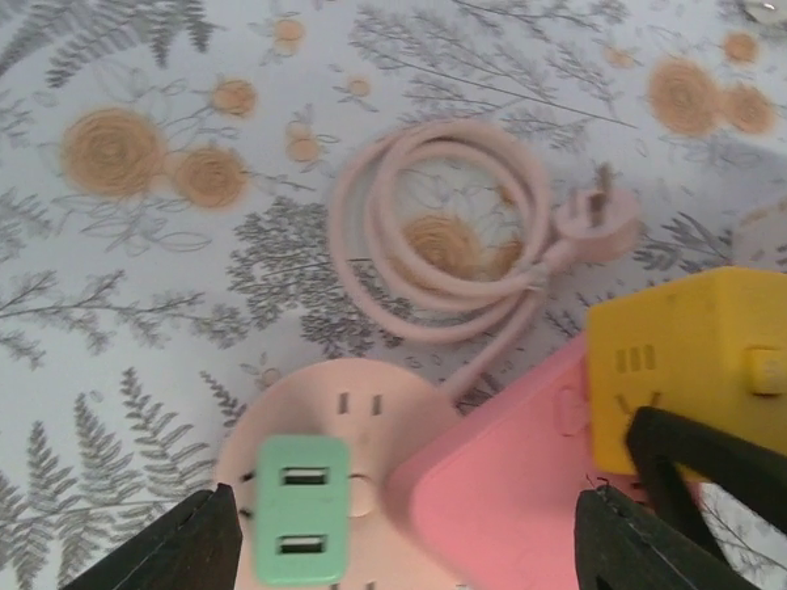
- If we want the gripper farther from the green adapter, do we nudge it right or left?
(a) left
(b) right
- (b) right
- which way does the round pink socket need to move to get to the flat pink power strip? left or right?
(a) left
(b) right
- (b) right
